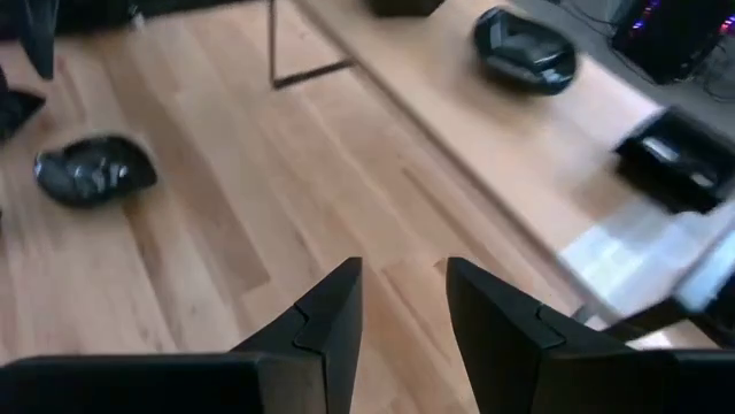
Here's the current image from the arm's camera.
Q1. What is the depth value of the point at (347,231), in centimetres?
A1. 36.5 centimetres.

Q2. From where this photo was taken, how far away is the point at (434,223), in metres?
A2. 0.384 metres.

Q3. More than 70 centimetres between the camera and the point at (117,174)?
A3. No.

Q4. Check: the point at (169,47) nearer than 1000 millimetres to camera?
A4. Yes.

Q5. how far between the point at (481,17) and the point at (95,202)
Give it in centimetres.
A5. 37.3 centimetres.

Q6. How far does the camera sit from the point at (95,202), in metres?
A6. 0.333 metres.

